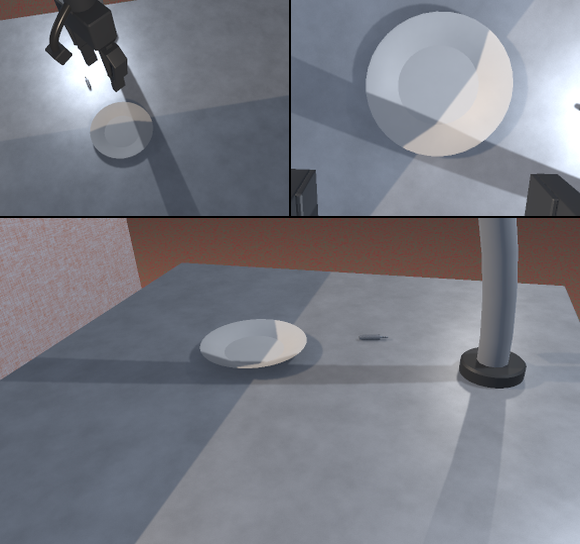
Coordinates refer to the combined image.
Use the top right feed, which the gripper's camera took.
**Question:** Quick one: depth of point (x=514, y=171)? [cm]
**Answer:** 47.4 cm, roughly.

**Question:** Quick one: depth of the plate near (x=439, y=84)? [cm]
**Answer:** 43.5 cm, roughly.

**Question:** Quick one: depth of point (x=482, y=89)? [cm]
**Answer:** 43.7 cm, roughly.

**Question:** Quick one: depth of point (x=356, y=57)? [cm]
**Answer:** 42.4 cm, roughly.

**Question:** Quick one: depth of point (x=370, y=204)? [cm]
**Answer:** 47.6 cm, roughly.

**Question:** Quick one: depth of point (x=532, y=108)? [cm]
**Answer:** 45.3 cm, roughly.

